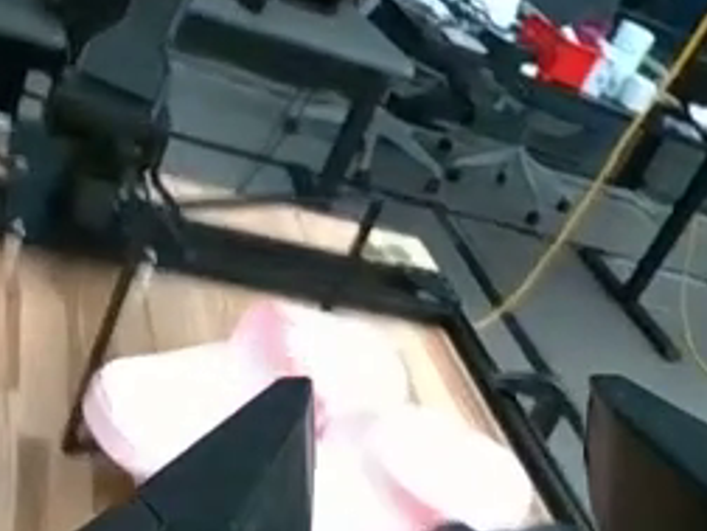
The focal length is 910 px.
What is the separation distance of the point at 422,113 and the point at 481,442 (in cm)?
342.4

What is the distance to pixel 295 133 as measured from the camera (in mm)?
3656

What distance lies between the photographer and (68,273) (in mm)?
737

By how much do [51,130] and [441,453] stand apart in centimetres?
38.9

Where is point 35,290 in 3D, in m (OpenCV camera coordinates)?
(-0.243, 0.019, 0.702)

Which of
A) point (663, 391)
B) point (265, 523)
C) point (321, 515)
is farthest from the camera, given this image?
point (663, 391)

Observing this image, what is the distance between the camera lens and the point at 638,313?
11.799 feet

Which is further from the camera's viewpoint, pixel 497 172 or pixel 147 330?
pixel 497 172

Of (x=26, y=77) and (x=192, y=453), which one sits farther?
(x=26, y=77)

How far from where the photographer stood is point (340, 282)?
2.924 feet

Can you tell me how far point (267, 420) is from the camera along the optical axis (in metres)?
0.091

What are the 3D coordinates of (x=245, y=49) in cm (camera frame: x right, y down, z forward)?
(-12.9, -25.9, 109.2)

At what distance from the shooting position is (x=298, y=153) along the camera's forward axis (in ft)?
11.547

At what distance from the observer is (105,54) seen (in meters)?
0.696

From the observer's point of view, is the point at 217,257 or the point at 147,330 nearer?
the point at 147,330

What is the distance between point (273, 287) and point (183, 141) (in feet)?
8.127

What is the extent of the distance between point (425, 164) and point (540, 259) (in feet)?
2.253

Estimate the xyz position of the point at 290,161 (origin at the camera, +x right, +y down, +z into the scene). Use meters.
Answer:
(-0.236, -0.393, 3.452)

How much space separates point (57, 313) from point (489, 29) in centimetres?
222.3

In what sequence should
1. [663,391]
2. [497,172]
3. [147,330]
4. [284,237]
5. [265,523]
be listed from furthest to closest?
1. [497,172]
2. [663,391]
3. [284,237]
4. [147,330]
5. [265,523]

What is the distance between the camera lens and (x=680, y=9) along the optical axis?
444.3 cm

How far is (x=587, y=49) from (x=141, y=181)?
7.193ft

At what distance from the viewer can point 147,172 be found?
2.497 ft
